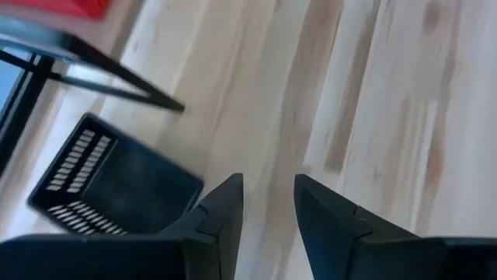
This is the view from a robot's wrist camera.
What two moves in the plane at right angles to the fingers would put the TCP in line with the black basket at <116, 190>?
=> 0.174 metres left, 0.105 metres down.
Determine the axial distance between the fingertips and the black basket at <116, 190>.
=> Approx. 0.170 metres.
